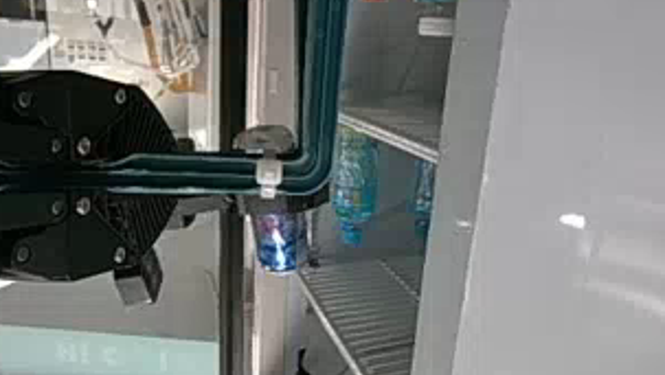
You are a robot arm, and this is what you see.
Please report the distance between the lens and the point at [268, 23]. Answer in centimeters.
roughly 76.4 centimeters

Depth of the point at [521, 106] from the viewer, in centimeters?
roughly 26.0 centimeters

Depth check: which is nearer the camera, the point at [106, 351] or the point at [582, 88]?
the point at [582, 88]

